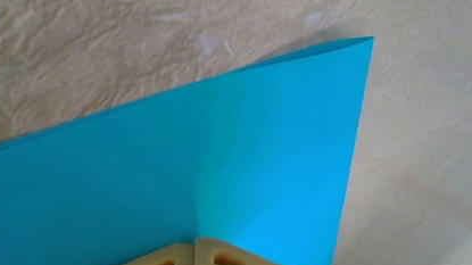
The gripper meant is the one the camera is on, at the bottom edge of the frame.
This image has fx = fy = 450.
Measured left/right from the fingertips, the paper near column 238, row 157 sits 1 centimetre to the right.
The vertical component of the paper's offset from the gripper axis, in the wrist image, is 2 centimetres up.
